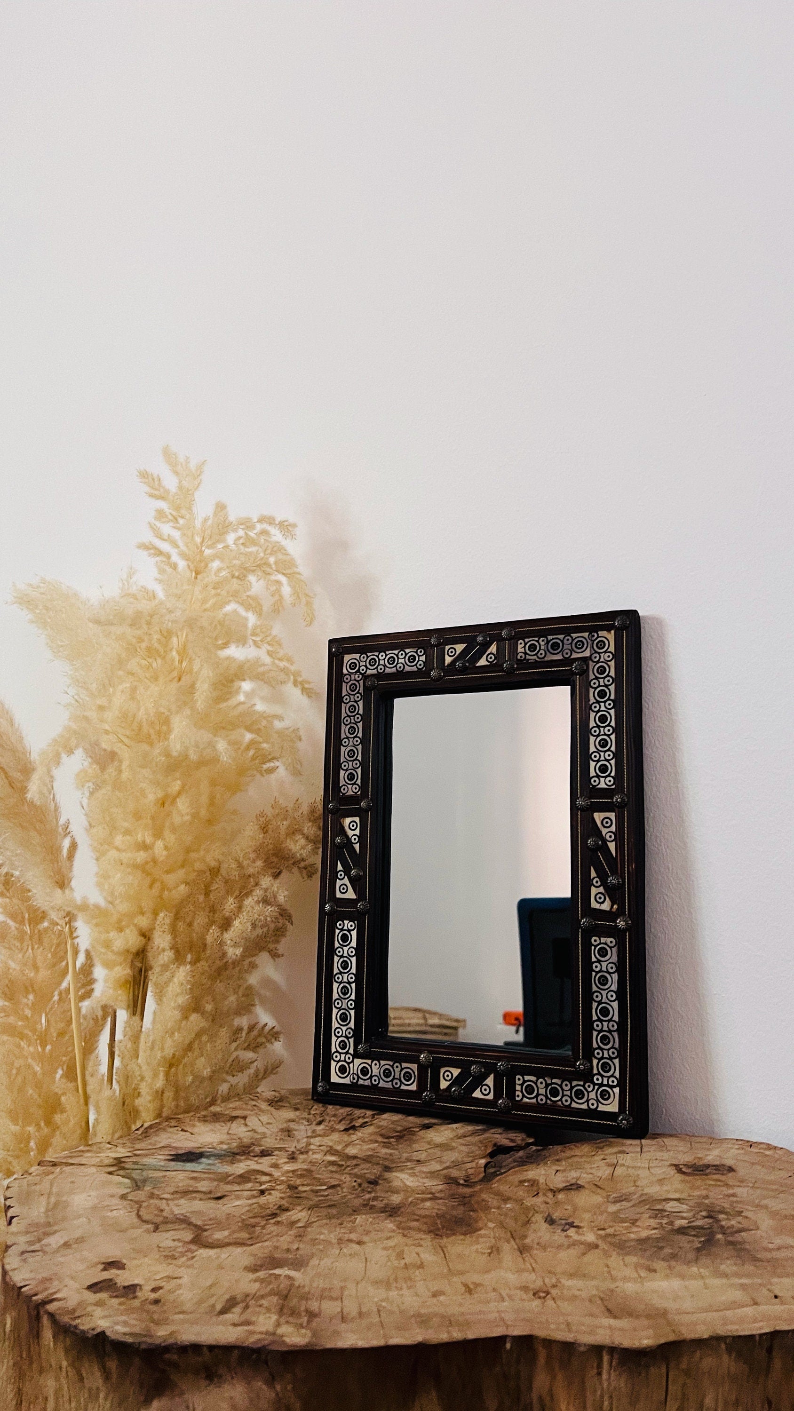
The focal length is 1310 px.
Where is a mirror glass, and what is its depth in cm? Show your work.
Pixel: (481, 867)
Edges: (481, 692), (481, 1042)
Span in pixels = 1042 - 692 = 350 px
Physical span ≈ 20.7 cm
Distance = focal length * physical span / span in pixels = 1310 * 20.7 / 350 = 77.5 cm
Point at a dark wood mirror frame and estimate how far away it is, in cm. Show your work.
Pixel: (595, 878)
Edges: (485, 1119), (489, 624)
Span in pixels = sqrt((489 - 485)^2 + (1119 - 624)^2) = 495 px
Physical span ≈ 28.5 cm
Distance = focal length * physical span / span in pixels = 1310 * 28.5 / 495 = 75.4 cm
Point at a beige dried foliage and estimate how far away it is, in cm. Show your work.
Pixel: (172, 703)
Edges: (117, 1003), (202, 466)
Span in pixels = sqrt((202 - 117)^2 + (1003 - 466)^2) = 544 px
Physical span ≈ 33.8 cm
Distance = focal length * physical span / span in pixels = 1310 * 33.8 / 544 = 81.4 cm
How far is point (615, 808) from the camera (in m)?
0.738
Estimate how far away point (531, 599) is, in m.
0.820
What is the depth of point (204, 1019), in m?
0.805
